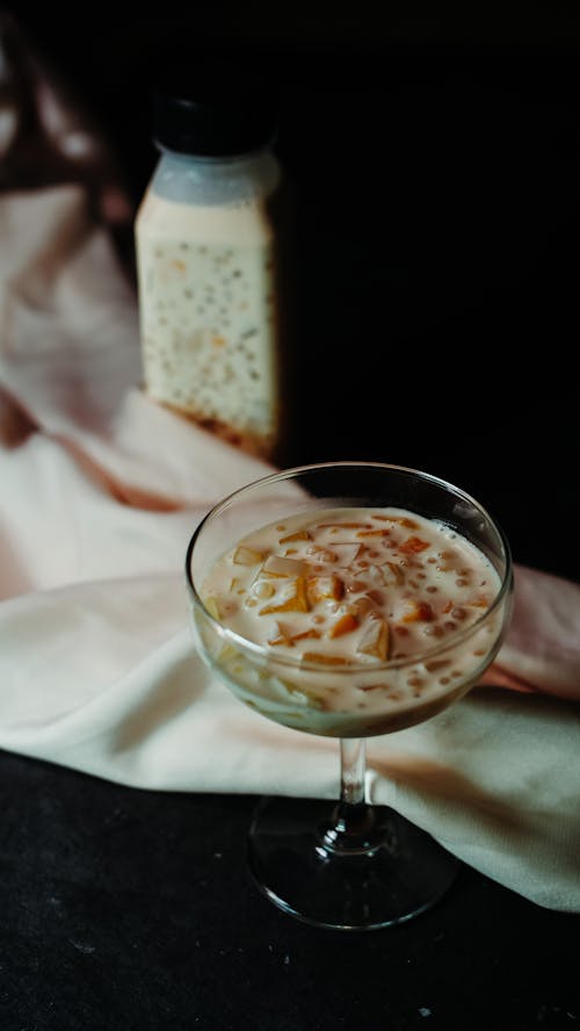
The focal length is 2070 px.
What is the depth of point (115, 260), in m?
0.95
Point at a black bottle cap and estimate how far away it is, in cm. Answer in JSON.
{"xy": [214, 109], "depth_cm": 75.3}
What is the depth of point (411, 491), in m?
0.69
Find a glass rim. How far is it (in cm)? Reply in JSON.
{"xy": [353, 664], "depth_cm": 61.9}
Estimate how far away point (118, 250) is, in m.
0.98
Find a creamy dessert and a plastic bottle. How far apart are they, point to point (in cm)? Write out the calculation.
Creamy dessert: at (350, 619), depth ≈ 63.3 cm
Plastic bottle: at (215, 259), depth ≈ 78.0 cm
Gap across the image ≈ 13.6 cm
Depth gap = 78.0 − 63.3 = 14.7 cm
Straight-line distance = √(gap across the image² + depth gap²) = √(13.6² + 14.7²) = 20.0 cm
